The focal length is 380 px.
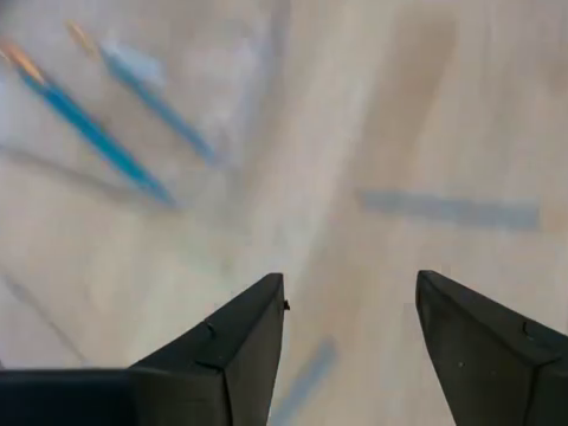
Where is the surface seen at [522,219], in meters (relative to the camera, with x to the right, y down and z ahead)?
(0.175, 0.005, 0.267)

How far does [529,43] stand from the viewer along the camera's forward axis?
290mm

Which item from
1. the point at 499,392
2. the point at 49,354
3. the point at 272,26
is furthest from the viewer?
the point at 272,26

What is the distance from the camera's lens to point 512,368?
2.37 inches

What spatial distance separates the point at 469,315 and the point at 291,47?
0.895 ft

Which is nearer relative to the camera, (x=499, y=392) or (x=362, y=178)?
(x=499, y=392)

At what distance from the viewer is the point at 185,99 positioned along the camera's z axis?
11.58 inches

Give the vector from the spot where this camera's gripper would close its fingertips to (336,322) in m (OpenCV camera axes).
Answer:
(0.018, 0.055, 0.154)

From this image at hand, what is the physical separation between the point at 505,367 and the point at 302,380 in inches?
8.43

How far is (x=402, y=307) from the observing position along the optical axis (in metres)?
0.26

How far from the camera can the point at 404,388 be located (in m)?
0.25

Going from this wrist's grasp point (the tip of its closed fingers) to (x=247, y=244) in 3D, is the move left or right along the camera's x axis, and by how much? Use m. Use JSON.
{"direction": "left", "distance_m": 0.043}

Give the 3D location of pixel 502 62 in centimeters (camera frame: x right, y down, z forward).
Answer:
(17.2, -11.9, 28.9)

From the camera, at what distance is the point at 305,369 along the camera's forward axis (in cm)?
25.8

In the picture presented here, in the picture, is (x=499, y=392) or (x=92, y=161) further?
(x=92, y=161)

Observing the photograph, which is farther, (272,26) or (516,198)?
(272,26)

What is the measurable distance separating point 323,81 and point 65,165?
0.20 m

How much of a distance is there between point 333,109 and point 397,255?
0.12 metres

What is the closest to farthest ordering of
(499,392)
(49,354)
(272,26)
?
(499,392) < (49,354) < (272,26)

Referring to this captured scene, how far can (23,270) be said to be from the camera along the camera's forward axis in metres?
0.28

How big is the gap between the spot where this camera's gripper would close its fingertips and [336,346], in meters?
0.17

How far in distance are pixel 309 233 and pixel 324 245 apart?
1.4cm

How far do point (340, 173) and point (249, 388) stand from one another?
223 millimetres

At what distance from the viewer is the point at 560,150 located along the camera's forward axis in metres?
0.27

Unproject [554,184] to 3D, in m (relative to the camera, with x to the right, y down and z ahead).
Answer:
(0.202, -0.022, 0.270)

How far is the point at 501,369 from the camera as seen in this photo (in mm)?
64

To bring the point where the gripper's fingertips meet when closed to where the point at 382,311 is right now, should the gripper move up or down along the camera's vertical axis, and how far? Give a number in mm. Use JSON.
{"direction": "down", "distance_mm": 49}
